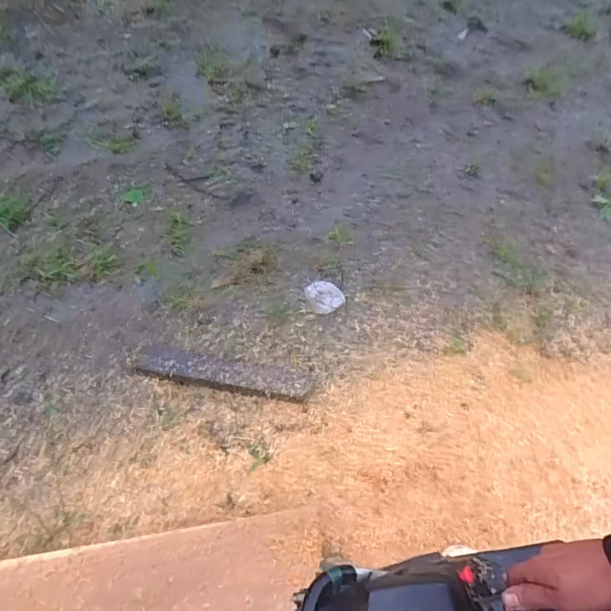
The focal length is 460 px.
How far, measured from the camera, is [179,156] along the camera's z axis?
193.7 cm

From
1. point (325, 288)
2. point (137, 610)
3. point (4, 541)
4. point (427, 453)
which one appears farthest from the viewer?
point (325, 288)

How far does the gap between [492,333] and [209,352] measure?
3.243 ft

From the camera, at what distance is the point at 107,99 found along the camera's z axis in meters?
2.10

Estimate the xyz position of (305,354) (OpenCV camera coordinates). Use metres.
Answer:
(-0.001, 0.159, 1.484)

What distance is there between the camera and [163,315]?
4.878ft

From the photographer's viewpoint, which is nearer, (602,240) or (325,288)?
(325,288)

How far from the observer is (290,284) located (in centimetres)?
164.3

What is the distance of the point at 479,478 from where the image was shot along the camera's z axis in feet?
4.25

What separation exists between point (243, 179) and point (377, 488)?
1.31 metres

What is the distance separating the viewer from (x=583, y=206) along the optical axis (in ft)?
7.54

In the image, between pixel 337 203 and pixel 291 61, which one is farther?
pixel 291 61

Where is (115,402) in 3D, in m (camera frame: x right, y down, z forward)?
(-0.549, 0.282, 1.319)

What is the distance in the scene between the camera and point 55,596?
925 mm

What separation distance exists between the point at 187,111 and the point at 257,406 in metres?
1.46

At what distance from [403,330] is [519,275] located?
1.948 ft

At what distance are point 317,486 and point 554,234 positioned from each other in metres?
1.58

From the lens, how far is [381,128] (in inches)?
89.89

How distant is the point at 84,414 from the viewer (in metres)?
1.29

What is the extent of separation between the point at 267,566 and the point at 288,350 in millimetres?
637

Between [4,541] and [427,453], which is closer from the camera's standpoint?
[4,541]

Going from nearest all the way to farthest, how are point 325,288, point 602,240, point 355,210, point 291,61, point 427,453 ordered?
point 427,453 → point 325,288 → point 355,210 → point 602,240 → point 291,61

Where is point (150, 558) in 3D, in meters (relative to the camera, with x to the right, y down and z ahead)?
(-0.331, 0.542, 0.973)
